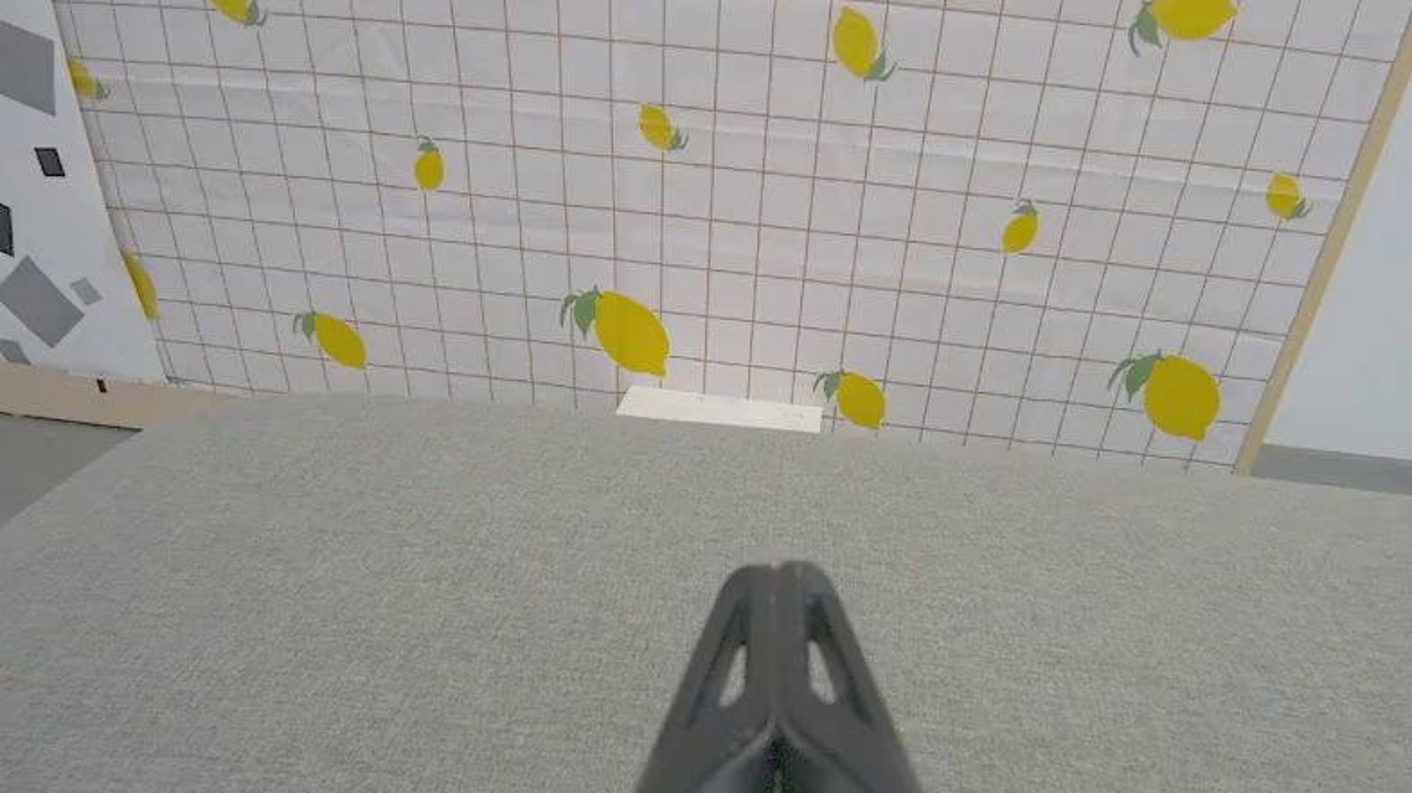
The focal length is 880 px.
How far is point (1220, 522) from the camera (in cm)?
40.0
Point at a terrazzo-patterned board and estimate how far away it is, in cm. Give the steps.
Position in the image: (896, 168)
Edges: (108, 191), (1344, 191)
Size in pixels = 1344 - 108 = 1236 px
Real size: about 126.6 cm
Depth = focal length * real size / size in pixels = 880 * 126.6 / 1236 = 90.1 cm
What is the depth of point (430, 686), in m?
0.280
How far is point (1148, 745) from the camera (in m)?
0.270
